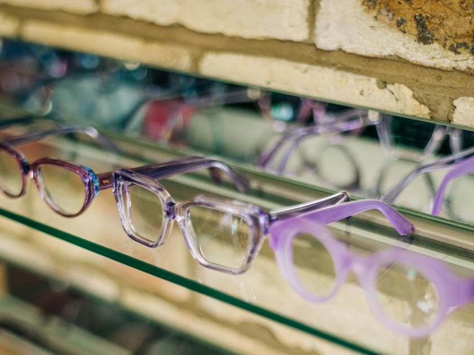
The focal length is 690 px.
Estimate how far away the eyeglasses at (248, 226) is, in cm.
60.4
